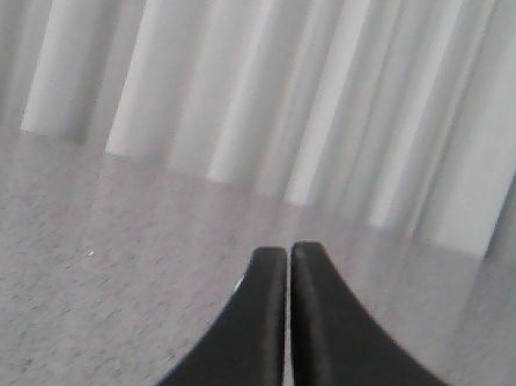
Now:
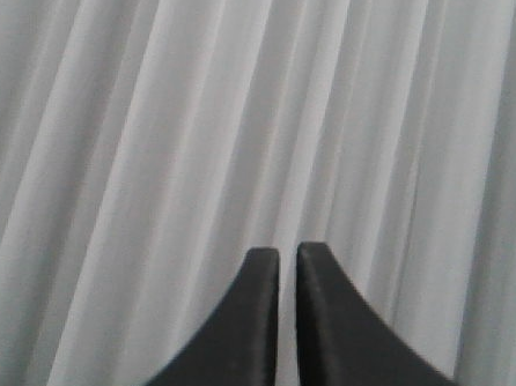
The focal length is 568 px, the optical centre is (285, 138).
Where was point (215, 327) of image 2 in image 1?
on the gripper
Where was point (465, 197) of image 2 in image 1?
out of view
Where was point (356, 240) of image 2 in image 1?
[445, 13]
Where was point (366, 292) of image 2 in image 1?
[450, 66]
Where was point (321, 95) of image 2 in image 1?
out of view
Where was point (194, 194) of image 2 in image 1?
out of view
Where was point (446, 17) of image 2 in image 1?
out of view
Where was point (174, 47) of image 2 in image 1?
out of view
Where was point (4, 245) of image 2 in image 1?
out of view
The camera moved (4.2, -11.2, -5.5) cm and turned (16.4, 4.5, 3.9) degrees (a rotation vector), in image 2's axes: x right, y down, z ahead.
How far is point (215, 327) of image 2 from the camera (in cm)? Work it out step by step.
In image 1: it moves with the camera, so can't triangulate
Estimated depth ≈ 8.4 cm
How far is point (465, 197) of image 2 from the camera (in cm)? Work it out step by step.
In image 1: out of view, so can't triangulate
Estimated depth ≈ 90.2 cm
